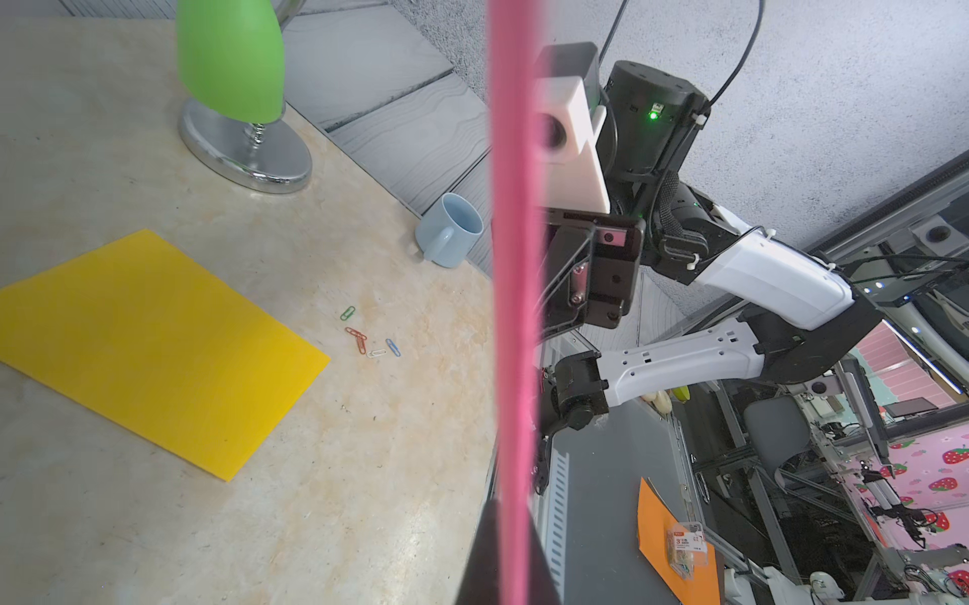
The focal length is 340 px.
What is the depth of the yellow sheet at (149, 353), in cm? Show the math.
True size ≈ 15.3 cm
Edge pixels: (113, 421), (197, 264)
Apparent size = √((197 - 113)² + (421 - 264)²) = 178 px
Depth = focal length · true size / apparent size = 340 · 15.3 / 178 = 29.2 cm
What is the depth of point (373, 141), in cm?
65.6
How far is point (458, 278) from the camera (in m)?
0.630
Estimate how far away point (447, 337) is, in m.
0.536
